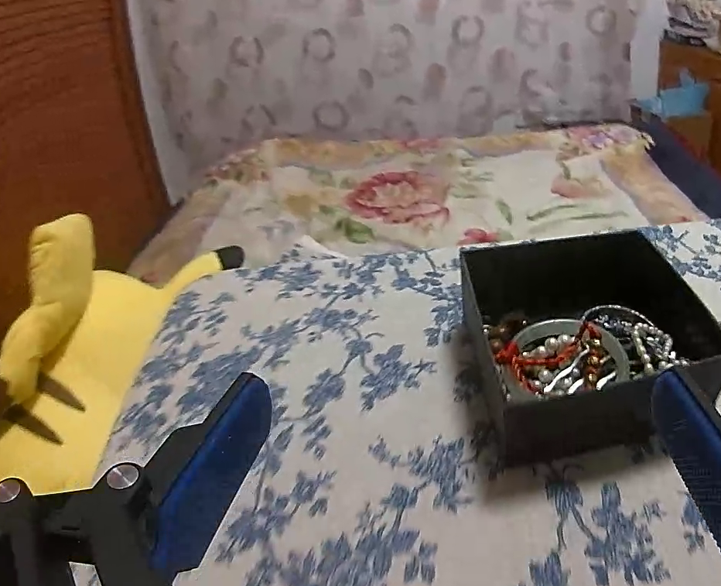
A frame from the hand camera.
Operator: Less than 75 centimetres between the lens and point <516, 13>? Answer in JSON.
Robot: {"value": false}
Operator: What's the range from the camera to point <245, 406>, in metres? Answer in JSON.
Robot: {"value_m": 0.107}
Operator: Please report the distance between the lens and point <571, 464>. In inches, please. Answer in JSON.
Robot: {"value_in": 8.7}
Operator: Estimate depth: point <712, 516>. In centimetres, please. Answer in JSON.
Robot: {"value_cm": 6.6}
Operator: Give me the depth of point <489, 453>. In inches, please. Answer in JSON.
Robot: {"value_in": 9.4}
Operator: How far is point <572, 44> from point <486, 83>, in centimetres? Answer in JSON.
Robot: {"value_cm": 44.2}
